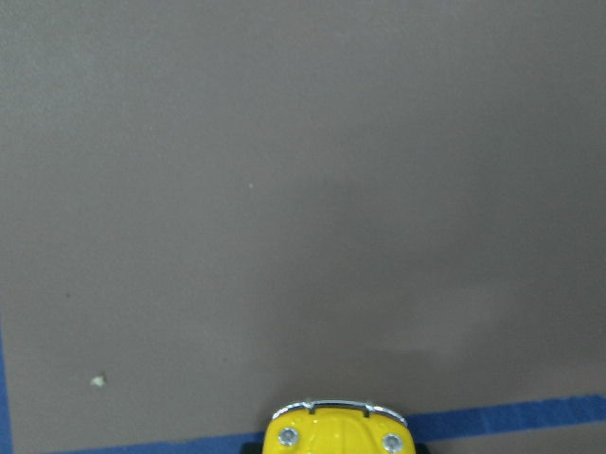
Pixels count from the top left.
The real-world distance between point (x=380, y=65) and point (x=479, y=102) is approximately 3.9 cm.
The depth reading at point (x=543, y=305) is 15.9 cm.
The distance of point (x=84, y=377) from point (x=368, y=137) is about 13.5 cm.
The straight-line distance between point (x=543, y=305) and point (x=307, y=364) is 8.8 cm.
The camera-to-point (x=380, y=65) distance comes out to 16.1 cm.
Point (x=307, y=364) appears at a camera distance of 15.8 cm.
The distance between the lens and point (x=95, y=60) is 16.2 cm.
